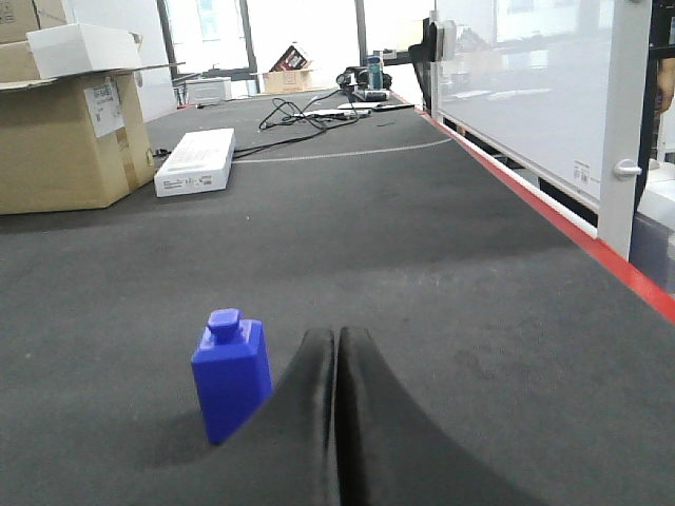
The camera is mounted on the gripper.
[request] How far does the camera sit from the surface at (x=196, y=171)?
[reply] 1.060 metres
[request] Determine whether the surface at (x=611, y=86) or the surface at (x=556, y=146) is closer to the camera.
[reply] the surface at (x=611, y=86)
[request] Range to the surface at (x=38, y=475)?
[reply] 0.359 metres
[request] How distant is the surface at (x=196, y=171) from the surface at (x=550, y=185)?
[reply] 0.666 metres
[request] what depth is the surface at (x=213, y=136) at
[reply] 1.430 metres
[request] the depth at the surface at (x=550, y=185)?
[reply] 0.869 metres
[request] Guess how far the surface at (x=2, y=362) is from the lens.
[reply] 0.506 metres
